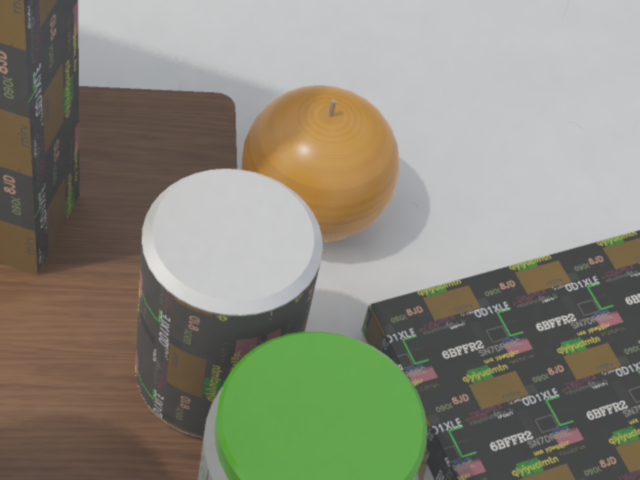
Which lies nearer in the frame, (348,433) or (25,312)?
(348,433)

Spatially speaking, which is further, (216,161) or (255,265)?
(216,161)

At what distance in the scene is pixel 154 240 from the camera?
0.562m

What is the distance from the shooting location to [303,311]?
0.581 metres

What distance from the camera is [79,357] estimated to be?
0.652 meters

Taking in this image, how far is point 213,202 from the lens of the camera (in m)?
0.577

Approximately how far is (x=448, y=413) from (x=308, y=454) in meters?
0.123

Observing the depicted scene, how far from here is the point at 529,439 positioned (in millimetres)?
631

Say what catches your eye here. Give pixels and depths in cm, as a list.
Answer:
- can [218, 285]: 55.3 cm

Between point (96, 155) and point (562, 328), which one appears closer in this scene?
point (562, 328)

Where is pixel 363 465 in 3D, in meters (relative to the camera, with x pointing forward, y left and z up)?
(0.528, -0.016, -0.085)

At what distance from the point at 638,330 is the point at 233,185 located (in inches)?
8.71

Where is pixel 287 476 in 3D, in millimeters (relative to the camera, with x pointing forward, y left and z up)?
(521, 12, -88)

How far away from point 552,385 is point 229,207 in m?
0.182

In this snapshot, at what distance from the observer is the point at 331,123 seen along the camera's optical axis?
0.663m

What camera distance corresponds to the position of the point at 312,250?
0.569 m

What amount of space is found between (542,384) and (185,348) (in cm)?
17.6

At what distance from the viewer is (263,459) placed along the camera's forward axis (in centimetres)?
52.4
